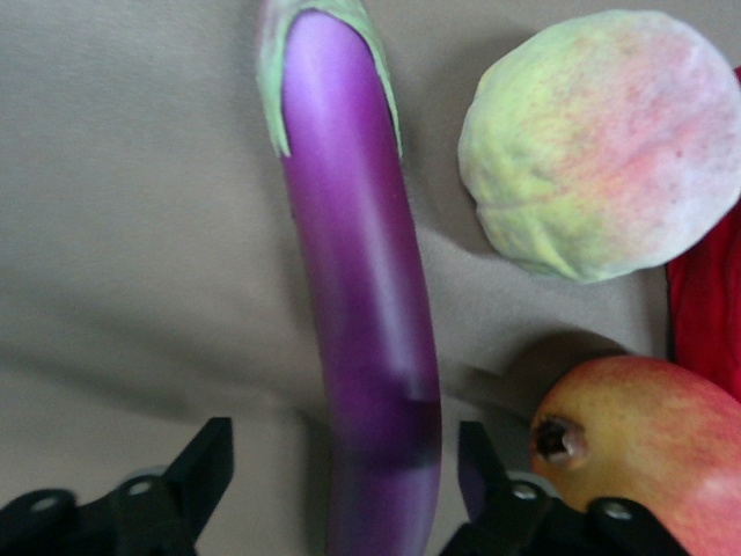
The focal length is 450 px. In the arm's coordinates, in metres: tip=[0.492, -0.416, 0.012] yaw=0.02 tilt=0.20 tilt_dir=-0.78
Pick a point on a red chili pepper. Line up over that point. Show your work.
Red chili pepper: pixel (703, 277)
Spot straight below the gripper: (346, 452)
Gap right in the image ≈ 0.136 m
Gap up in the image ≈ 0.059 m
Image right, in the arm's axes = (cos(yaw), sin(yaw)) = (cos(0.02), sin(0.02)) = (1.000, 0.020)
Image up, in the arm's axes = (-sin(yaw), cos(yaw)) = (-0.020, 1.000)
Move = gap right * image right + gap up * image up = 0.136 * (1.000, 0.020) + 0.059 * (-0.020, 1.000) = (0.135, 0.062) m
Target = tip + move = (0.492, -0.416) + (0.135, 0.062) = (0.627, -0.354) m
Length of the move = sqrt(0.135^2 + 0.062^2) = 0.149 m
Lined up already (within 0.02 m)? 0.149 >= 0.02, so no
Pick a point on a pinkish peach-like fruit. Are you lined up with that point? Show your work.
Pinkish peach-like fruit: pixel (600, 144)
Spot straight below the gripper: (346, 452)
Gap right in the image ≈ 0.059 m
Gap up in the image ≈ 0.104 m
Image right, in the arm's axes = (cos(yaw), sin(yaw)) = (cos(0.02), sin(0.02)) = (1.000, 0.020)
Image up, in the arm's axes = (-sin(yaw), cos(yaw)) = (-0.020, 1.000)
Move = gap right * image right + gap up * image up = 0.059 * (1.000, 0.020) + 0.104 * (-0.020, 1.000) = (0.057, 0.105) m
Target = tip + move = (0.492, -0.416) + (0.057, 0.105) = (0.549, -0.311) m
Length of the move = sqrt(0.057^2 + 0.105^2) = 0.119 m
Lined up (within 0.02 m)? 0.119 >= 0.02, so no
